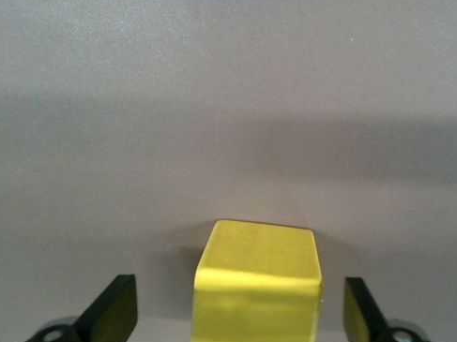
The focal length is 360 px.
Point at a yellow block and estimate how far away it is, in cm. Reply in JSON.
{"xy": [258, 277], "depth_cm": 14.1}
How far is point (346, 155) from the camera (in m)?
0.18
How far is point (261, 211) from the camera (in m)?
0.18
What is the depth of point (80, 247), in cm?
19.2
